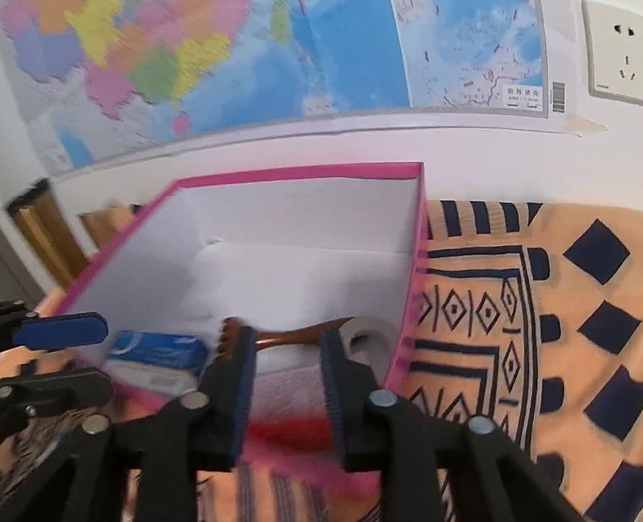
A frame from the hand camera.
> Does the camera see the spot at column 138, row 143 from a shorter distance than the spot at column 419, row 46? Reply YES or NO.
NO
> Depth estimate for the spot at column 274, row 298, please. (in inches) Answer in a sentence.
The depth is 12.9 inches.
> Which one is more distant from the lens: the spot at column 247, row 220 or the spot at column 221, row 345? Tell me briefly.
Farther: the spot at column 247, row 220
